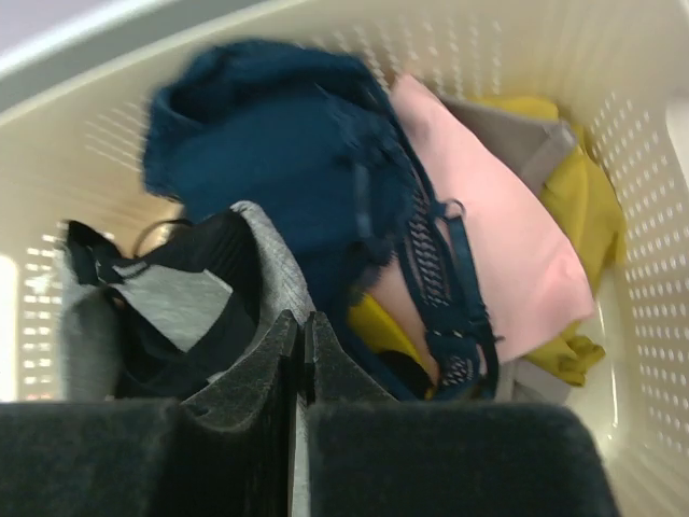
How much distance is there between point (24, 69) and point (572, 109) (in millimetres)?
276

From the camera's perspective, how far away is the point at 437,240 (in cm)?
23.5

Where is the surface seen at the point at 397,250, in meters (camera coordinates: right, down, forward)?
(0.027, -0.004, 0.240)

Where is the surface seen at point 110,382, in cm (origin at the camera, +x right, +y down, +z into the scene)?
(-12.5, 6.6, 24.2)

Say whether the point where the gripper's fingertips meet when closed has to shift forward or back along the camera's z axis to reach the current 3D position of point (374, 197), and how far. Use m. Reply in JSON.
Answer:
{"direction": "forward", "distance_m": 0.079}

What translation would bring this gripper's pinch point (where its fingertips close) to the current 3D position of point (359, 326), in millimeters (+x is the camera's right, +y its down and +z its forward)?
(21, 18, 106)

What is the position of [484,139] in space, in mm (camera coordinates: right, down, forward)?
(77, -66, 261)

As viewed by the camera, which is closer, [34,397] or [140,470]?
[140,470]

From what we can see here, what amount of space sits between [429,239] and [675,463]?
0.151 m

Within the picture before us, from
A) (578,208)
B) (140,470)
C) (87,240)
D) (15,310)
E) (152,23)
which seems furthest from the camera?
(15,310)

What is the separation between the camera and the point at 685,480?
20.8cm

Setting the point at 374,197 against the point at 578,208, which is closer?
the point at 374,197

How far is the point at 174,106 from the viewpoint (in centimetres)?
23.0

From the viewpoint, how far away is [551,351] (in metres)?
0.267

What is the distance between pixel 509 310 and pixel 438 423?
0.230 metres

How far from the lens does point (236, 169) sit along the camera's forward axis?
23.9cm

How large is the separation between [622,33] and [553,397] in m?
0.192

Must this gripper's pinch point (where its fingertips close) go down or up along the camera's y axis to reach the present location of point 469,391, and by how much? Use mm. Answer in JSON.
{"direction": "down", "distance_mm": 52}

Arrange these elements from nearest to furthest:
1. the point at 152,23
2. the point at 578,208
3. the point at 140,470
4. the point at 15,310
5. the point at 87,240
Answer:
the point at 140,470
the point at 152,23
the point at 87,240
the point at 578,208
the point at 15,310

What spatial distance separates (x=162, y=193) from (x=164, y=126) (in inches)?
1.81

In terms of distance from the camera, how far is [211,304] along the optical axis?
196mm

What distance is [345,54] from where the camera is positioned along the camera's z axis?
0.213m

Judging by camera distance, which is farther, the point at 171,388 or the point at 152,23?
the point at 171,388

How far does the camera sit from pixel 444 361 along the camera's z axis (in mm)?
253

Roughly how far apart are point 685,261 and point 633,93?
0.071 m

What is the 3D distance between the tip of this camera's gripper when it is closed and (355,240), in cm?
9.0

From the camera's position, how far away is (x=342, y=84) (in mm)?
217
